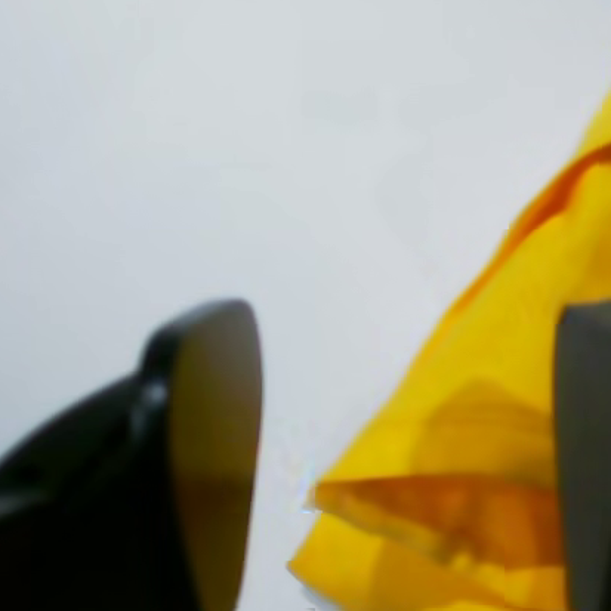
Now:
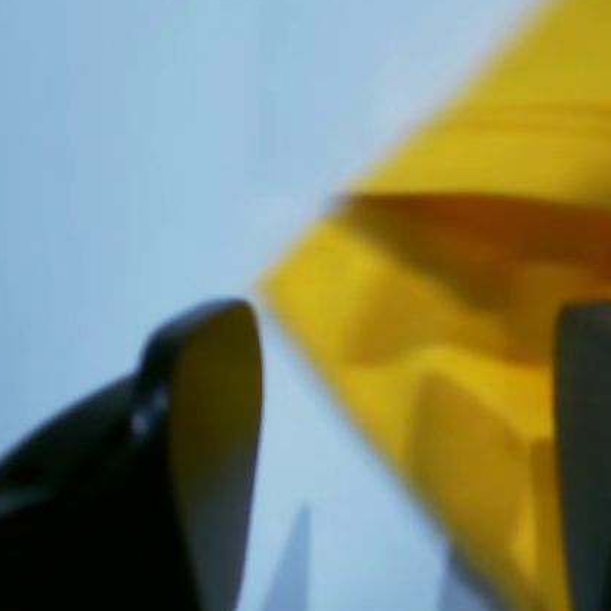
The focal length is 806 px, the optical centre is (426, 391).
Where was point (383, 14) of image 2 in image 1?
[308, 341]
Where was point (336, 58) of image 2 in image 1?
[276, 379]
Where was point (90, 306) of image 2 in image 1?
hidden
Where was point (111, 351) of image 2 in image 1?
out of view
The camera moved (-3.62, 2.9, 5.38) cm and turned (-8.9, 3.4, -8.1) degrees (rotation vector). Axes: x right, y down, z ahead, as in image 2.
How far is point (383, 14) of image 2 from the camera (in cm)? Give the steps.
Same point in image 1: (308, 341)
Lens distortion: small
Without the rotation = (308, 341) rotated by (8.9, -3.4, 8.1) degrees = (273, 192)
Parallax in y = 192 - 14 = 178 px
Pixels from centre = 192 - 391 = -199 px
Depth = (focal length * move down - pixels from centre * move ahead) / parallax = (806 * 2.9 - (-199) * 5.38) / 178 = (2337.4 - (-1070.62)) / 178 = 3408.02 / 178 = 19.1 cm
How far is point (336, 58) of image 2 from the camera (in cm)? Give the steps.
Same point in image 1: (276, 379)
Lens distortion: small
Without the rotation = (276, 379) rotated by (8.9, -3.4, 8.1) degrees = (235, 227)
Parallax in y = 227 - 58 = 169 px
Pixels from centre = 227 - 391 = -164 px
Depth = (focal length * move down - pixels from centre * move ahead) / parallax = (806 * 2.9 - (-164) * 5.38) / 169 = (2337.4 - (-882.32)) / 169 = 3219.72 / 169 = 19.1 cm
